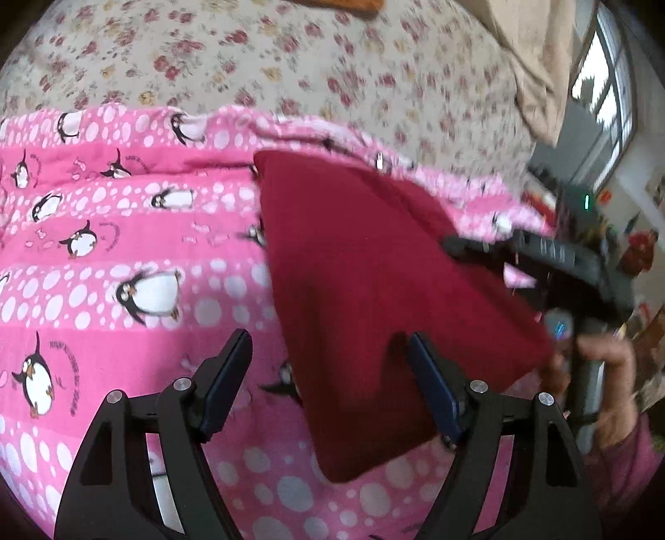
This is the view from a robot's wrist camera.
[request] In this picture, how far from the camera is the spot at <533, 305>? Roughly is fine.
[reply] 7 in
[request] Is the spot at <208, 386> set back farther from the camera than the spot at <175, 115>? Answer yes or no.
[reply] no
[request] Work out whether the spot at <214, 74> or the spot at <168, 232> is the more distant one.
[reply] the spot at <214, 74>
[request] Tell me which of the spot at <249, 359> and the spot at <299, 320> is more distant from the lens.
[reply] the spot at <299, 320>
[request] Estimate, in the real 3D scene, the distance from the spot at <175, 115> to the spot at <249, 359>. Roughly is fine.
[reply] 11 in
